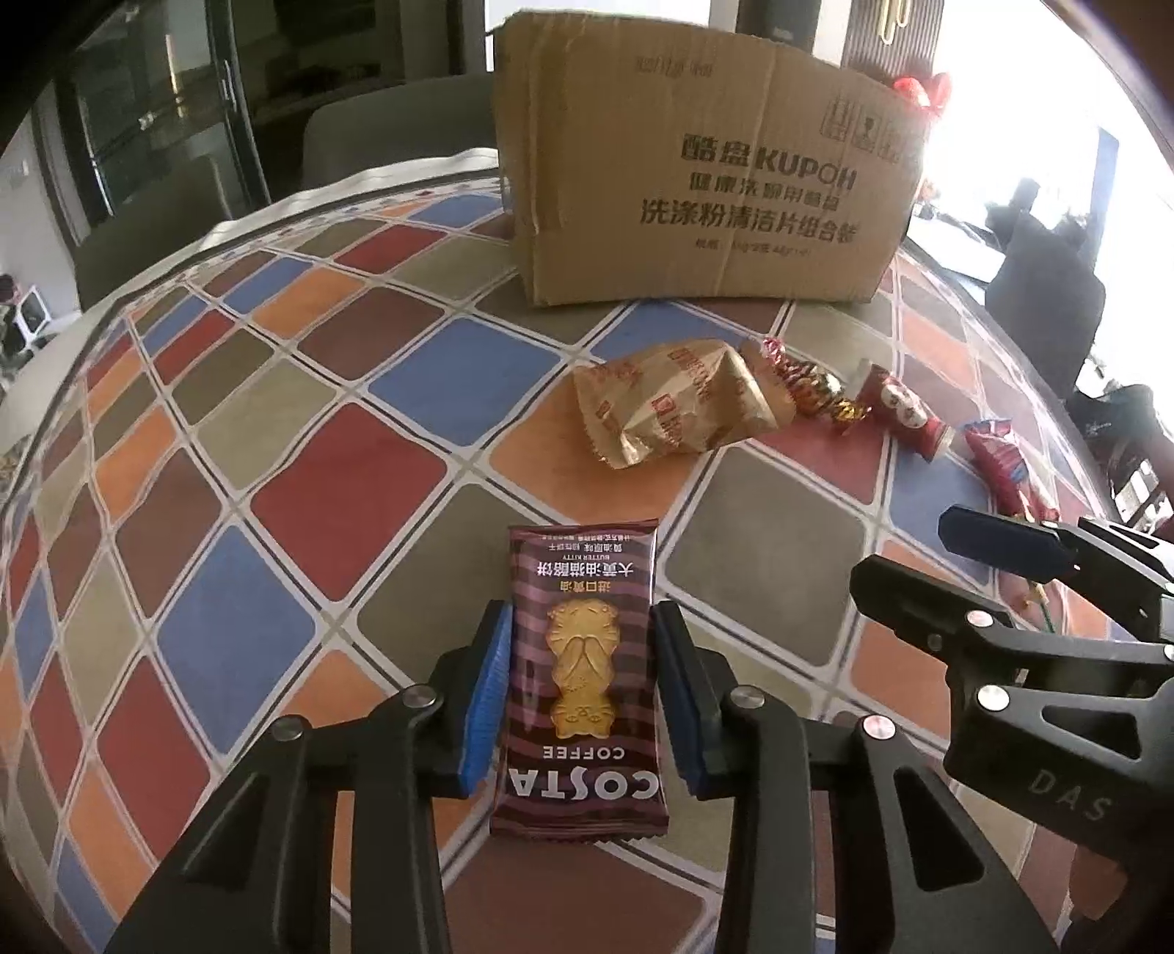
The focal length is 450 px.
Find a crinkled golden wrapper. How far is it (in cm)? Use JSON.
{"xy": [687, 395], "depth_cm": 14.2}
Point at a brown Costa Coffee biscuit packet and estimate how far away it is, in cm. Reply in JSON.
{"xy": [580, 773], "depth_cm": 9.7}
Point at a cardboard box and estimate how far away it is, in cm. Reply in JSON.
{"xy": [674, 160], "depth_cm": 15.0}
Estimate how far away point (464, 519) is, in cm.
15.4
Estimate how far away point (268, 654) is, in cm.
12.2
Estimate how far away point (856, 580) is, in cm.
11.3
